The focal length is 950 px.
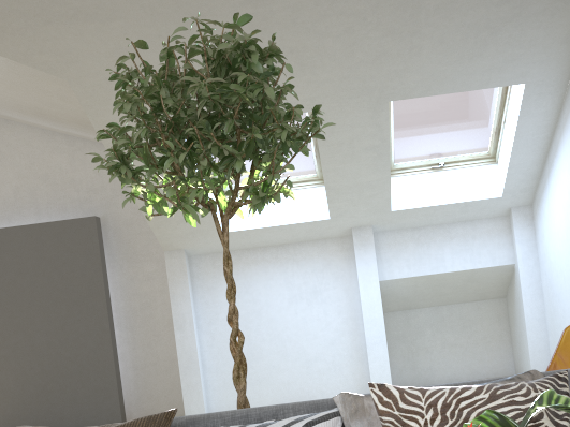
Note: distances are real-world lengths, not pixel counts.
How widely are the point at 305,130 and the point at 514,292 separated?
6.47 m

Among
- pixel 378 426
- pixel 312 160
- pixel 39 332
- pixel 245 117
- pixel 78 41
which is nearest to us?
pixel 378 426

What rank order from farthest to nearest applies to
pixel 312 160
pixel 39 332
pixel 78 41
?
pixel 39 332 > pixel 312 160 > pixel 78 41

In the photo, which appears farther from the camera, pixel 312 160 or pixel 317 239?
pixel 317 239

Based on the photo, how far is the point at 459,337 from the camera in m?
10.1

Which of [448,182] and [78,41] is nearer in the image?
[78,41]

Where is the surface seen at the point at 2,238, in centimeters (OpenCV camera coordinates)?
(-298, 28, 1028)

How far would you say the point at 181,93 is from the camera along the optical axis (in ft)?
10.8

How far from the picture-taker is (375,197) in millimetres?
8812

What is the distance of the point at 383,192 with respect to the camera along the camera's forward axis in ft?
28.6

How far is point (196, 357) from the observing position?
931 cm

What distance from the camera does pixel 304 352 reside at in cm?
940

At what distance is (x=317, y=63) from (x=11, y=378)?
5281 millimetres

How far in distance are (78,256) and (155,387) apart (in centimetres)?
162

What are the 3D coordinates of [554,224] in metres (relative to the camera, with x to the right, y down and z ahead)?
(2.38, 0.10, 8.35)

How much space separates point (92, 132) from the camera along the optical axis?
9762mm

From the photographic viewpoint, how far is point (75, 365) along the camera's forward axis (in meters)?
10.1

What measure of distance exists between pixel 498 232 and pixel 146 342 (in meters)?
3.95

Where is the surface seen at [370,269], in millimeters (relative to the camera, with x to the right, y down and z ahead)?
(838, 550, 9258)

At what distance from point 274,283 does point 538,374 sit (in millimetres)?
6773

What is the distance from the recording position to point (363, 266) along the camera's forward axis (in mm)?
9274

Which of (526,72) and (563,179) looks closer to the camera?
(526,72)

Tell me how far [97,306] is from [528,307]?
176 inches
